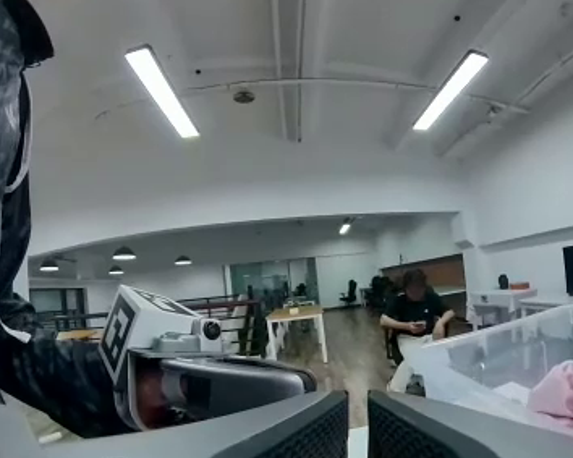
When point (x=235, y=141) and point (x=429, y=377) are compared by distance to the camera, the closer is point (x=429, y=377).
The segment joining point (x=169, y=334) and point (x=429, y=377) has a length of 31 centimeters.
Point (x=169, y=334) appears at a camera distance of 19 centimeters.
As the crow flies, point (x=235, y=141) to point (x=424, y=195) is 304 centimeters.
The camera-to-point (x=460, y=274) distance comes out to 369 centimeters.
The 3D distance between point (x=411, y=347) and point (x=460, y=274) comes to 303 centimeters.
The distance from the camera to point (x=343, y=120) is 341 centimeters.
